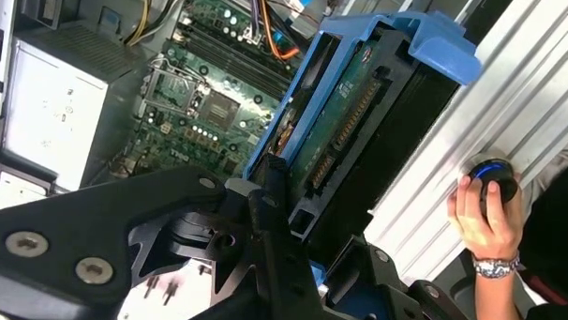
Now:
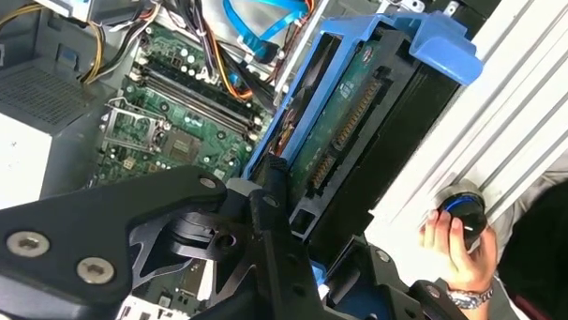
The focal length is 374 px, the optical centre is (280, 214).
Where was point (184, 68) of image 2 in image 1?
[226, 30]
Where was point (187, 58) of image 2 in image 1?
[230, 20]
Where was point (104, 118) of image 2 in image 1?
[146, 79]
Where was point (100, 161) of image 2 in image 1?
[137, 127]
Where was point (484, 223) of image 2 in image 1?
[514, 189]
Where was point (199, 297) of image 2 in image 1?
hidden
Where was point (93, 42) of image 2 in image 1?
[138, 3]
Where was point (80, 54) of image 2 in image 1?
[122, 18]
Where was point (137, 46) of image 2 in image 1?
[180, 7]
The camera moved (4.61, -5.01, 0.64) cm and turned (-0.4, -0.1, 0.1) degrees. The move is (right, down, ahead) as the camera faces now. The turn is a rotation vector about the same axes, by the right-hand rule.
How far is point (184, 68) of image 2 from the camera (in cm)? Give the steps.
Match in image 1: (226, 30)
Lens distortion: small
With the camera's turn undone = (226, 30) rotated by (0.4, 0.1, -0.1) degrees = (226, 27)
Shift in x = 226 − 184 = 42 px
Pixels from centre = 226 − 280 = -54 px
Depth = (focal length × move right − pixels from centre × move ahead) ÷ shift = (374 × 4.61 − (-54) × 0.64) ÷ 42 = (1724.14 − (-34.56)) ÷ 42 = 1758.7 ÷ 42 = 41.9 cm
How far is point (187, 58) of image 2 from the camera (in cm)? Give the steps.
Match in image 1: (230, 20)
Lens distortion: small
With the camera's turn undone = (230, 20) rotated by (0.4, 0.1, -0.1) degrees = (230, 17)
Shift in x = 230 − 187 = 43 px
Pixels from centre = 230 − 280 = -50 px
Depth = (focal length × move right − pixels from centre × move ahead) ÷ shift = (374 × 4.61 − (-50) × 0.64) ÷ 43 = (1724.14 − (-32)) ÷ 43 = 1756.14 ÷ 43 = 40.8 cm
